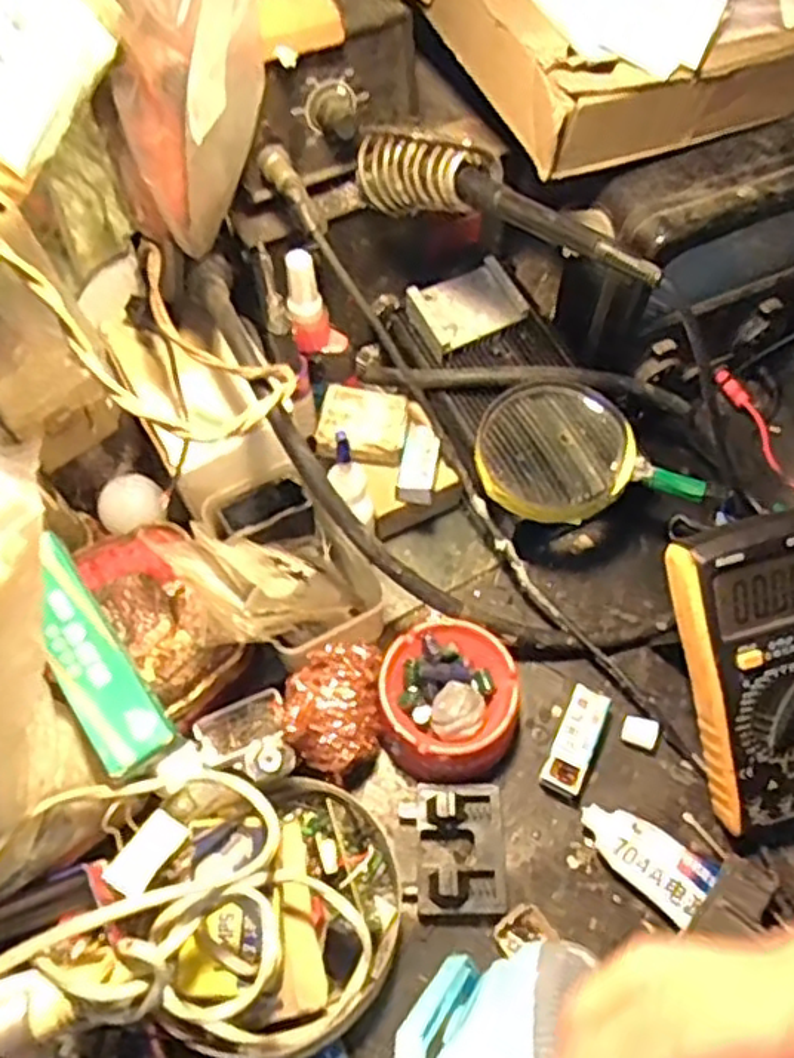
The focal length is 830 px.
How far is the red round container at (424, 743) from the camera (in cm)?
48.9
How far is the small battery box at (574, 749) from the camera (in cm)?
49.3
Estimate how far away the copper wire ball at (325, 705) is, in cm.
47.4
